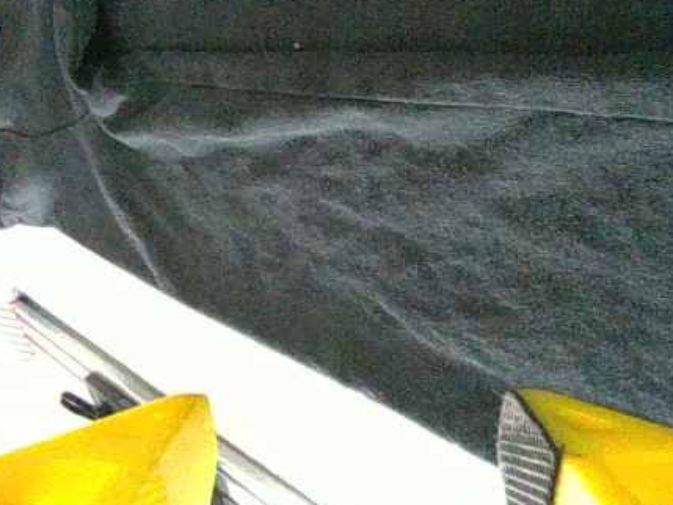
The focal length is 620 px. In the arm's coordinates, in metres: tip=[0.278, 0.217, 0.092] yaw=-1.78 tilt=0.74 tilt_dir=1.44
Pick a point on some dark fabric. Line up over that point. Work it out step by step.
Dark fabric: pixel (468, 104)
Spot straight below the gripper: (584, 215)
Gap right in the image ≈ -0.032 m
Gap up in the image ≈ 0.021 m
Image right, in the arm's axes = (cos(yaw), sin(yaw)) = (cos(-1.78), sin(-1.78)) = (-0.208, -0.978)
Image up, in the arm's axes = (-sin(yaw), cos(yaw)) = (0.978, -0.208)
Move = gap right · image right + gap up · image up = -0.032 · (-0.208, -0.978) + 0.021 · (0.978, -0.208) = (0.027, 0.027) m
New position = tip + move = (0.278, 0.217) + (0.027, 0.027) = (0.305, 0.244) m
Distance to move = √(0.027² + 0.027²) = 0.038 m
Lined up to begin with (within 0.02 m)? 0.038 ≥ 0.02, so no
